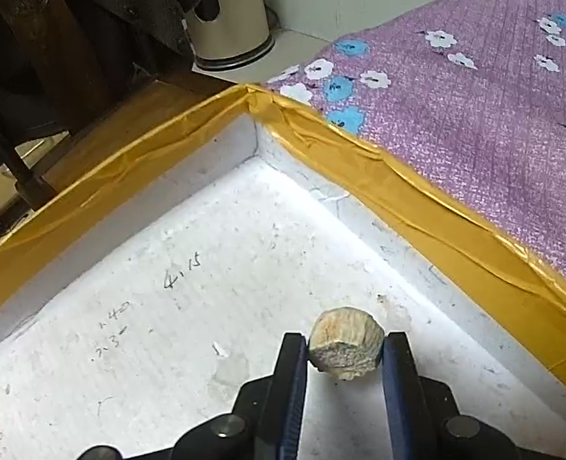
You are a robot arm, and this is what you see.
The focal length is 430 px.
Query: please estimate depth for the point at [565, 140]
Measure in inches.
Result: 7.1 in
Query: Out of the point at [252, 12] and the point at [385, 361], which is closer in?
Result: the point at [385, 361]
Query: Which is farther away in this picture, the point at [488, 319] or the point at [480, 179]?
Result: the point at [480, 179]
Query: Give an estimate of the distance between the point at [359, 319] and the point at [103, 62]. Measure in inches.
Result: 32.4 in
